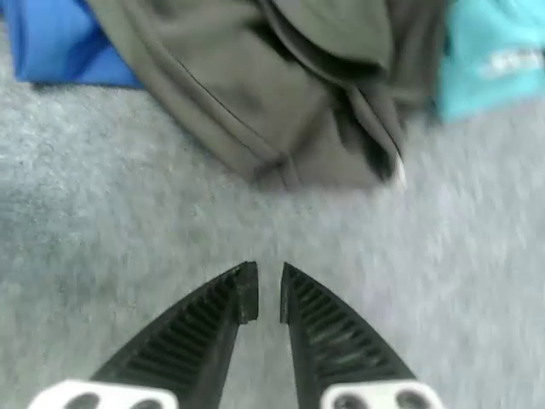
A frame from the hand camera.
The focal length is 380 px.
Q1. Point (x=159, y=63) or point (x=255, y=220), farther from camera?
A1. Point (x=255, y=220)

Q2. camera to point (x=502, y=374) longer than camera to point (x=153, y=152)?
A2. Yep

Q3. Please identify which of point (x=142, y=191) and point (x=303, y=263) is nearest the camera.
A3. Point (x=142, y=191)

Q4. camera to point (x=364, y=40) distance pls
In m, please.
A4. Roughly 0.171 m

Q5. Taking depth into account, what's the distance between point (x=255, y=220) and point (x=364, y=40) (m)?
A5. Roughly 0.101 m

